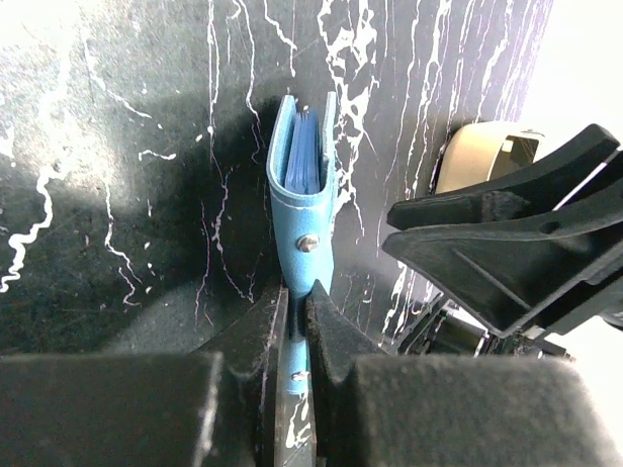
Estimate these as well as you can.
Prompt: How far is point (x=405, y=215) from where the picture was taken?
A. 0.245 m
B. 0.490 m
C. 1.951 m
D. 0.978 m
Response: A

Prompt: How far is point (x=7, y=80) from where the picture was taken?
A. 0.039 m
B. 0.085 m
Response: B

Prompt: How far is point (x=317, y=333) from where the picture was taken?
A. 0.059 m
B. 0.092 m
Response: B

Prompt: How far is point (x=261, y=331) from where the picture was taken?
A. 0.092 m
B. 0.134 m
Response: A

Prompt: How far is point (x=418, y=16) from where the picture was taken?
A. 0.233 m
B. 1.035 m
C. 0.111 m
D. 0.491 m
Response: A

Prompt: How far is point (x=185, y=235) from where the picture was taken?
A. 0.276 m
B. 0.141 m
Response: B

